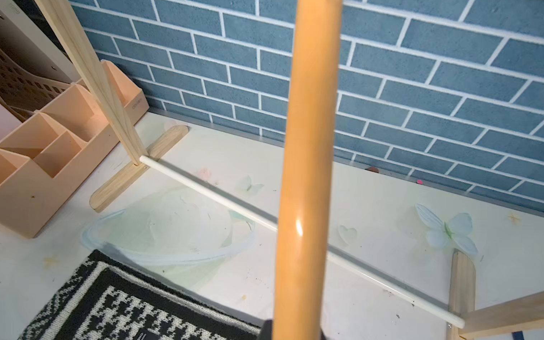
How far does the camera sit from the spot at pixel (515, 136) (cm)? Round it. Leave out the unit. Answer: 38
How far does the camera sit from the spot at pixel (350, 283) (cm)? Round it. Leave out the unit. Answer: 36
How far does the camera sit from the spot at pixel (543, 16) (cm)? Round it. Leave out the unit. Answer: 28
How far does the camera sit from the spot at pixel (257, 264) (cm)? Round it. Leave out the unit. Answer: 38
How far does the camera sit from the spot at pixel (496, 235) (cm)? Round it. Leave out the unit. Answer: 42
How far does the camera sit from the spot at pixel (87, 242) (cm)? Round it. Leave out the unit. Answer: 40
